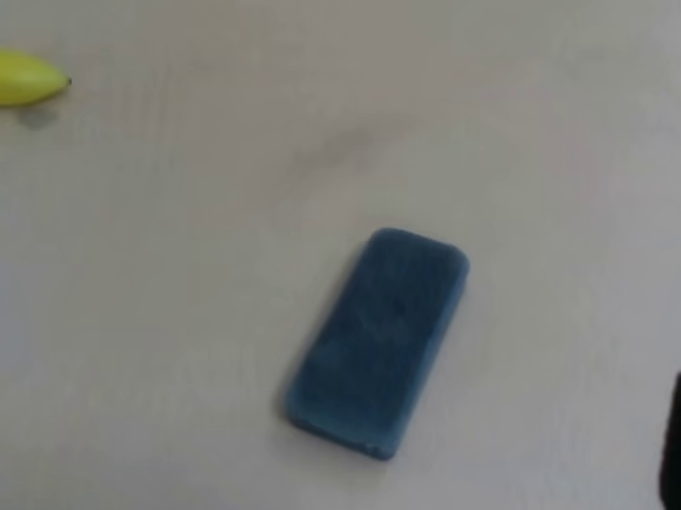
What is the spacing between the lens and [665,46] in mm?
526

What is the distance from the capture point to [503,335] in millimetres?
411

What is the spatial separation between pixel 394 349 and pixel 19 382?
17.7 cm

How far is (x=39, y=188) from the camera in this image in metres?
0.47

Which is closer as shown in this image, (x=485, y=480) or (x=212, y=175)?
(x=485, y=480)

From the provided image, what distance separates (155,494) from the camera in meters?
0.37

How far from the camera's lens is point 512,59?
52.2cm

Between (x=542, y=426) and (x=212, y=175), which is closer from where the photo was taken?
(x=542, y=426)

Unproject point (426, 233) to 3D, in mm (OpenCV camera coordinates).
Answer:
(46, -11, 448)

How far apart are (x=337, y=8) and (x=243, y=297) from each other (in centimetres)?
22.4

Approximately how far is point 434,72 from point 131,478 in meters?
0.29

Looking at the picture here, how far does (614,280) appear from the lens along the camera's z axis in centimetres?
42.8

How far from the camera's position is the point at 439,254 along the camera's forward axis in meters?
0.43

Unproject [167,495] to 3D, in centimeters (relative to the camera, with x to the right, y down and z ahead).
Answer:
(-7.5, 10.4, 37.2)

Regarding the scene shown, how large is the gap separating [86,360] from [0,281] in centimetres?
6.8

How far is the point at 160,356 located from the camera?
16.17 inches

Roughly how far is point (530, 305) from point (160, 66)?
0.27m

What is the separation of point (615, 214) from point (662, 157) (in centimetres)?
5.2

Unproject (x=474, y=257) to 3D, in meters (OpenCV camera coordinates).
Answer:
(0.070, 0.001, 0.439)

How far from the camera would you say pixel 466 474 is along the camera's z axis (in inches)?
14.66
